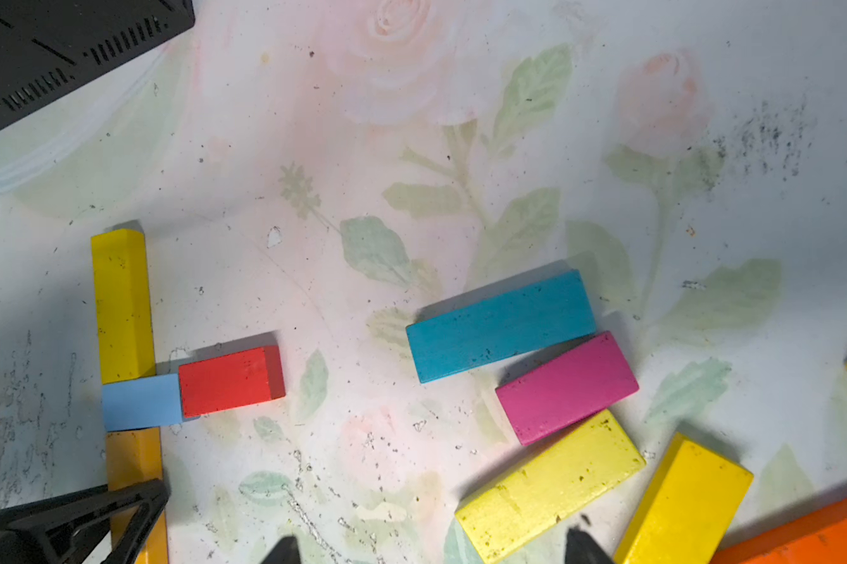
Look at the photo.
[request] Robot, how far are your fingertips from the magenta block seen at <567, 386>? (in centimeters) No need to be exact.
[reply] The gap is 13 centimeters.
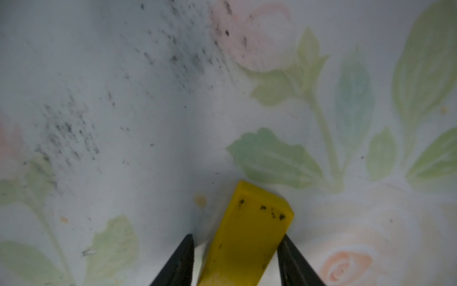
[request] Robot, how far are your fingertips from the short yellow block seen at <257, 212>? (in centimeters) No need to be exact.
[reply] The gap is 3 centimeters.
